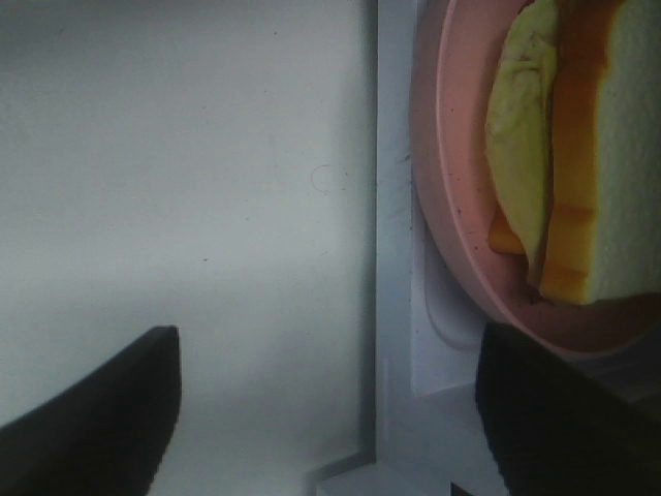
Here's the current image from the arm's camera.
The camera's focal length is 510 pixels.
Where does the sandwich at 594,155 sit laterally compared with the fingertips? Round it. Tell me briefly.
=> 11 cm right or so.
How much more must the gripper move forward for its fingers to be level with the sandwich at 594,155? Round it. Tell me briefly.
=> Close to 11 cm.
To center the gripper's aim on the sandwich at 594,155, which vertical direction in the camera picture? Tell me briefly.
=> Camera frame says up.
